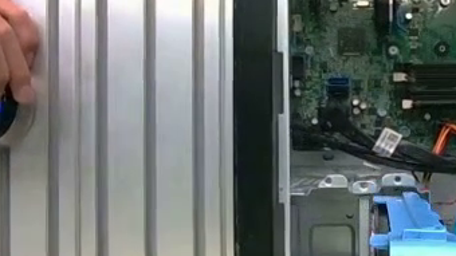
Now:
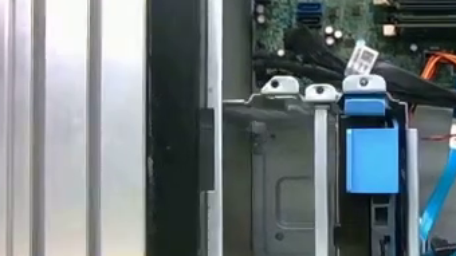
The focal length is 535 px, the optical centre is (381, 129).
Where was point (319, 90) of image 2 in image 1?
[363, 185]
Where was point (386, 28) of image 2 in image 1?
[405, 102]
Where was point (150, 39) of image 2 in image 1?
[236, 152]
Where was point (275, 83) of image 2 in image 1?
[329, 180]
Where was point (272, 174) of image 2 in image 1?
[306, 222]
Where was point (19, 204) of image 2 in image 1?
[86, 247]
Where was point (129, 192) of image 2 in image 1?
[181, 236]
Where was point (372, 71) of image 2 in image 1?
[396, 148]
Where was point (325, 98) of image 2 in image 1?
[368, 191]
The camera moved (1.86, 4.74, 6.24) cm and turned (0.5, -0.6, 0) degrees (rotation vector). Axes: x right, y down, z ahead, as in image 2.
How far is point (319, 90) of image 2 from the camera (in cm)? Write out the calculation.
In image 1: (363, 185)
Lens distortion: small
With the camera's turn undone = (363, 185) rotated by (-0.5, 0.6, 0) degrees = (369, 190)
Shift in y = 190 - 90 = 100 px
Pixels from centre = 190 - 129 = 61 px
Depth = (focal length × move down - pixels from centre × move ahead) / shift = (535 × 4.74 - 61 × 6.24) / 100 = (2535.9 - 380.64) / 100 = 2155.26 / 100 = 21.6 cm
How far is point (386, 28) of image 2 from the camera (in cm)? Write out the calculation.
In image 1: (405, 102)
Lens distortion: small
With the camera's turn undone = (405, 102) rotated by (-0.5, 0.6, 0) degrees = (411, 107)
Shift in y = 107 - 28 = 79 px
Pixels from centre = 107 - 129 = -22 px
Depth = (focal length × move down - pixels from centre × move ahead) / shift = (535 × 4.74 - (-22) × 6.24) / 79 = (2535.9 - (-137.28)) / 79 = 2673.18 / 79 = 33.8 cm
